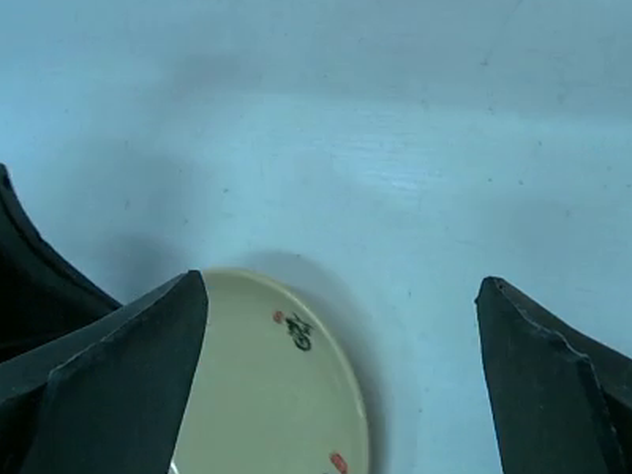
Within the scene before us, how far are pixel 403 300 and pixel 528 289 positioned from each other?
0.193ft

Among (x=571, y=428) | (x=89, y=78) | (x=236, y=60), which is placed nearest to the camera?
(x=571, y=428)

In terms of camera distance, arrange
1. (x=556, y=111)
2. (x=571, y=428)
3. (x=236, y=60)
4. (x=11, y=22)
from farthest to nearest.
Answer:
(x=11, y=22) → (x=236, y=60) → (x=556, y=111) → (x=571, y=428)

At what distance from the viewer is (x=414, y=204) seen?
0.916ft

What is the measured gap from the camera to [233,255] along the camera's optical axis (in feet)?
1.167

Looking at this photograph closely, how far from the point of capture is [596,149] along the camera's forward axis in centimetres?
22.8

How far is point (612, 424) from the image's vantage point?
0.228 feet

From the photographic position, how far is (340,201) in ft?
1.012

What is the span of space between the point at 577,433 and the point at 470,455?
0.181 m

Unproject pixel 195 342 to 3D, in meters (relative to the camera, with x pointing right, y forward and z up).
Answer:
(-0.027, 0.141, -0.023)

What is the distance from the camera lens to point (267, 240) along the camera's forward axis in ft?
1.112

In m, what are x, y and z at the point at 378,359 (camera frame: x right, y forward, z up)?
(0.029, 0.283, -0.056)

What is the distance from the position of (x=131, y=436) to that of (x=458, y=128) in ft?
0.674

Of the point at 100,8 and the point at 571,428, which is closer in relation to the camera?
the point at 571,428

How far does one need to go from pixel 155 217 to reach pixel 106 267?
6.2cm

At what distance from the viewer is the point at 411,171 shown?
0.927 ft

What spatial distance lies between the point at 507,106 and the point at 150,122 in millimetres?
257

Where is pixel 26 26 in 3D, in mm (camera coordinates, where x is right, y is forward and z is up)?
(-261, 573, 191)

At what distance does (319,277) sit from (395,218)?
52 mm

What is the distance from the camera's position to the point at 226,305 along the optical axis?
33.8 cm

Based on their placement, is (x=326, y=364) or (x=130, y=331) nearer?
(x=130, y=331)

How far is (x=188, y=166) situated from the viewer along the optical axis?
39.1 centimetres

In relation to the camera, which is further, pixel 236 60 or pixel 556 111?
pixel 236 60
